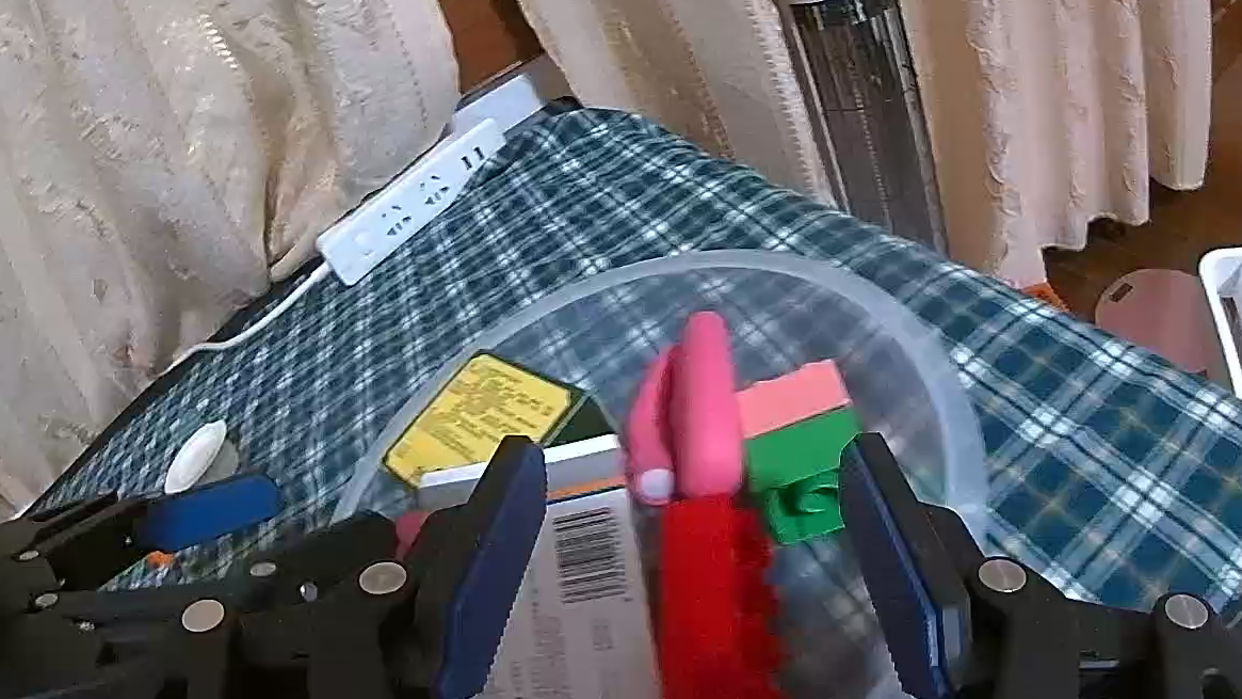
To slide the yellow card at <494, 400> away from the pink foam curler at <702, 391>, which way do I push it, left or right, from the camera's view?

left

If someone meant to list the pink foam curler and the yellow card at <494, 400> from right to left but mistakenly went left to right, which would they name first, the yellow card at <494, 400> or the pink foam curler?

the yellow card

